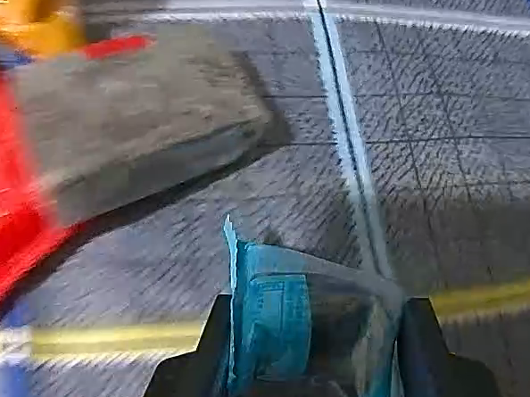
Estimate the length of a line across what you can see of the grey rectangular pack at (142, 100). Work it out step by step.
Real span ≈ 3.8 cm
Edges: (125, 50), (175, 190)
Apparent span = √((175 - 125)² + (190 - 50)²) = 149 px
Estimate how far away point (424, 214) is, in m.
0.168
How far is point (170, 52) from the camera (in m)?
0.137
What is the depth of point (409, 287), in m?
0.157
